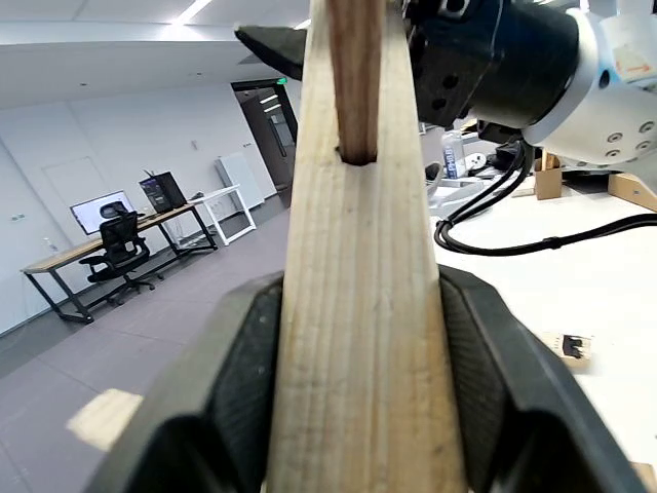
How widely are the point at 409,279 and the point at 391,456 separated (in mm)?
39

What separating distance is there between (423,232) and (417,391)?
4.0 cm

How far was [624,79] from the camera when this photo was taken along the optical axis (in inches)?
5.90

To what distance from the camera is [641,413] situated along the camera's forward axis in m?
0.280

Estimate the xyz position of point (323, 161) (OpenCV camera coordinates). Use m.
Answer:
(-0.004, -0.031, 0.094)

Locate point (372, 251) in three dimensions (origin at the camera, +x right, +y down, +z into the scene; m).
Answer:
(0.009, -0.003, 0.082)

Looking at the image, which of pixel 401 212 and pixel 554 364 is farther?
pixel 401 212

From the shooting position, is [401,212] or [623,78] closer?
[401,212]

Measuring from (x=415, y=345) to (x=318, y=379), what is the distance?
23 mm

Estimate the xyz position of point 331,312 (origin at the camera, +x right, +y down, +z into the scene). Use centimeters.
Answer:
(-0.2, 1.2, 7.6)

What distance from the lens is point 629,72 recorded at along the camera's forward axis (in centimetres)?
14.8

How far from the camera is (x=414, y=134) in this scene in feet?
0.321

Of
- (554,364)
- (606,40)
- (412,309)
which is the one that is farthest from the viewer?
(606,40)

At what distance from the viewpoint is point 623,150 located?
17.4 cm

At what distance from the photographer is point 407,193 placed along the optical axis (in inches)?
3.50

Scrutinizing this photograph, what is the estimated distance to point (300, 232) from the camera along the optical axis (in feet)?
0.281

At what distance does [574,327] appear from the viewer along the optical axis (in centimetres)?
39.3

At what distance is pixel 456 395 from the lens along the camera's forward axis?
0.224 feet

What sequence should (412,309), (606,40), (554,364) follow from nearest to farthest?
(554,364) < (412,309) < (606,40)

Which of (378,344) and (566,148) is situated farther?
(566,148)

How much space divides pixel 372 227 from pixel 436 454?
0.179ft

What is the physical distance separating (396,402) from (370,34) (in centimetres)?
7.6

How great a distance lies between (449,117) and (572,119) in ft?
0.223
